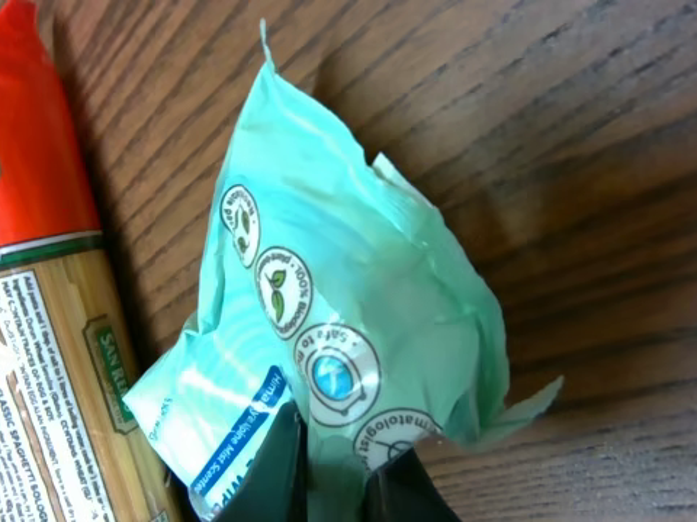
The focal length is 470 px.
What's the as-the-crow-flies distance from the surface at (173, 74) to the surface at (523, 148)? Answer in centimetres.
approximately 9.0 cm

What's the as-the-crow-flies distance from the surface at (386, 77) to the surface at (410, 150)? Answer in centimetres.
approximately 1.6 cm

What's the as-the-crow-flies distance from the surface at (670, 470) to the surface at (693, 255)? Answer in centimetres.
approximately 4.2 cm

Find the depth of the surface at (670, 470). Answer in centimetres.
approximately 9.1 cm

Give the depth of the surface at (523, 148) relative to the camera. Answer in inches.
approximately 3.6 in

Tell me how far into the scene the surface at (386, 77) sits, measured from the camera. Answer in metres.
approximately 0.099 m

